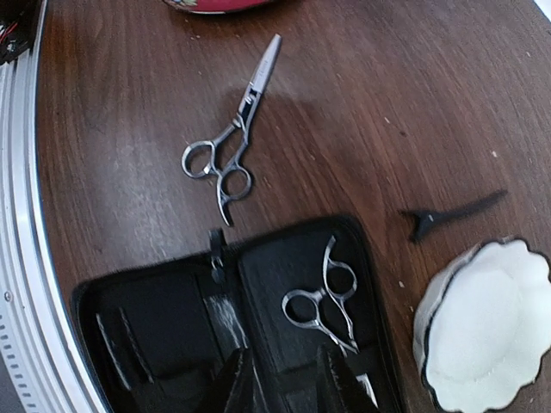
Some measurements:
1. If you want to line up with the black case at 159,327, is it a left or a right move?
left
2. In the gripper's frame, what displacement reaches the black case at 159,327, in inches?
left: 3.2; down: 2.3; forward: 2.5
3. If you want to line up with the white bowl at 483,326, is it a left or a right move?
right
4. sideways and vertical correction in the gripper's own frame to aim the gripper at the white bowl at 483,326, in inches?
right: 5.4; down: 2.0
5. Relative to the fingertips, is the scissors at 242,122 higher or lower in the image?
Higher
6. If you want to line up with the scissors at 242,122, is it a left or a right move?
left
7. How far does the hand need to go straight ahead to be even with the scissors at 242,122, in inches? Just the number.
6.4
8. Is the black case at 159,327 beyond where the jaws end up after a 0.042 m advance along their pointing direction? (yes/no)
Yes
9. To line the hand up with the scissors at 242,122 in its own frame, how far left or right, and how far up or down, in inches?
left: 1.2; up: 2.3
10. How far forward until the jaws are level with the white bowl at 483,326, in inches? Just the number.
1.8
